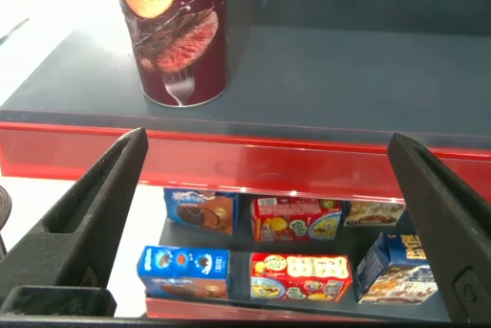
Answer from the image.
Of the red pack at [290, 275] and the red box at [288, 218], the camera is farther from the red box.
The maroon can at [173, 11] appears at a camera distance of 17.9 cm.
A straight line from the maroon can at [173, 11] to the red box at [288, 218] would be 44.6 cm long.
